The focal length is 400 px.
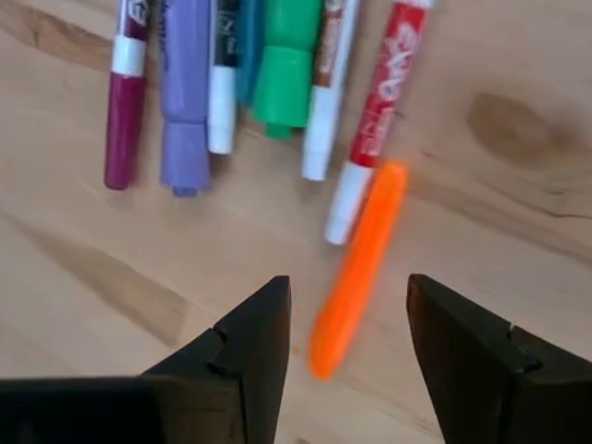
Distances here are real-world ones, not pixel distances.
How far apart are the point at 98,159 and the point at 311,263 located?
10.7cm

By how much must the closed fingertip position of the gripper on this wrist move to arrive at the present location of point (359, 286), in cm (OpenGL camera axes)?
(0.7, -0.5, -3.6)

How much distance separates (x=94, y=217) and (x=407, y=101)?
0.497ft

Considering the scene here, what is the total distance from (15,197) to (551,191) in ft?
0.788

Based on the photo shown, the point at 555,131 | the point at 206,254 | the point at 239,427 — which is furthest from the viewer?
the point at 206,254

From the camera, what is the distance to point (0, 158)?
205mm

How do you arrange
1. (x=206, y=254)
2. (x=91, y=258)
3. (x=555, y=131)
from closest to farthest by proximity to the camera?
1. (x=555, y=131)
2. (x=206, y=254)
3. (x=91, y=258)

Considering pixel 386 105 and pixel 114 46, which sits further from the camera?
pixel 114 46

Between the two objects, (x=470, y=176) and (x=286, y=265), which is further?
(x=286, y=265)

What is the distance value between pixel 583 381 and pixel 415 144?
0.320 feet

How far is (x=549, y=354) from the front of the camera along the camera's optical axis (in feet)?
0.202

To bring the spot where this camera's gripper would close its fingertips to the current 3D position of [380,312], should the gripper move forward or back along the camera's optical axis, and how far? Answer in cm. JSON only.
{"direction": "forward", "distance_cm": 4.4}

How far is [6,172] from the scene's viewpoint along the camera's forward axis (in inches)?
8.11

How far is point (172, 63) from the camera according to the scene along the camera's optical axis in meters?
0.137

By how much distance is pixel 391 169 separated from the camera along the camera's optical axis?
0.131 meters

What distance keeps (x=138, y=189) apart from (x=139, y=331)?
7.5 centimetres

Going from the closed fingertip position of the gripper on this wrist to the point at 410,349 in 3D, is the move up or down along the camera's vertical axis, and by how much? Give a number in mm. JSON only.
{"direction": "down", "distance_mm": 31}

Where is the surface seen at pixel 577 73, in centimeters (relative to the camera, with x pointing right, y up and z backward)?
(8.0, 4.2, -10.9)

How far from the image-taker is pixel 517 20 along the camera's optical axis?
0.111m

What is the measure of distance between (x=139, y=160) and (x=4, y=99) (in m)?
0.079

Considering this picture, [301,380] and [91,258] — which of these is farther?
[91,258]

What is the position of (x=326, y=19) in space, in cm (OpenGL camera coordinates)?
(0.9, 6.2, -12.2)

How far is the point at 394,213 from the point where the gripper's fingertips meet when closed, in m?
0.039

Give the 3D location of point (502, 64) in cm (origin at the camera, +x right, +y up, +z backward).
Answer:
(6.1, 4.7, -11.5)

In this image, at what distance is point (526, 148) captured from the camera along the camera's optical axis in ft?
0.390

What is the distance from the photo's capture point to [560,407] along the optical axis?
4.7 cm

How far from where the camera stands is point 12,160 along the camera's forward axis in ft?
0.663
